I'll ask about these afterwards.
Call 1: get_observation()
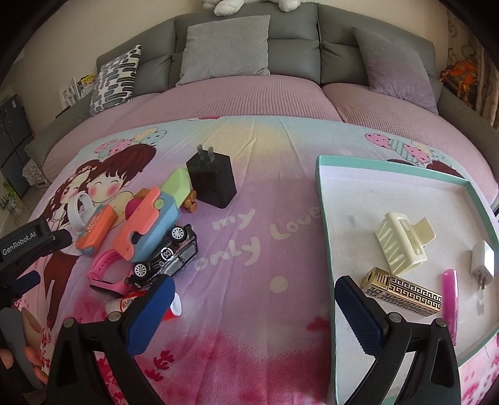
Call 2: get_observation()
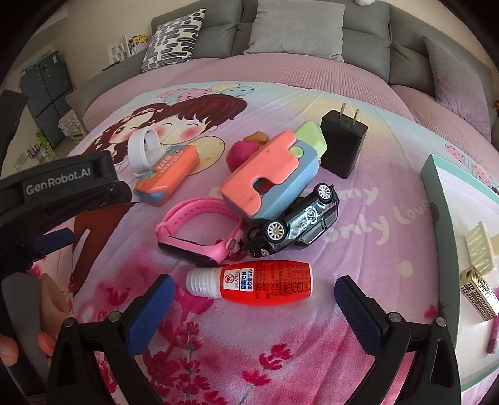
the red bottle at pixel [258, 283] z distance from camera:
10.1 cm.
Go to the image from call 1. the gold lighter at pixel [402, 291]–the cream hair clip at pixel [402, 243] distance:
3.8 cm.
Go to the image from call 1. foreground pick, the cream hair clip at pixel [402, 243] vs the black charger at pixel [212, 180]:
The cream hair clip.
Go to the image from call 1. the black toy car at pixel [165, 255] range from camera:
13.8 cm.
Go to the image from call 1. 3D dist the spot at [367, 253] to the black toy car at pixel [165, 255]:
17.2 cm.
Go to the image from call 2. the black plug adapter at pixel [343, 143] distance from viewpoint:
13.9 cm.
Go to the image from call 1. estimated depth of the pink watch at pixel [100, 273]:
14.9 cm.
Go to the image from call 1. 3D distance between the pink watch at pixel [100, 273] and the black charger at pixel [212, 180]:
15.6 cm.
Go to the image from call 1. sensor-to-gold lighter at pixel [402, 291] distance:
10.4 cm.
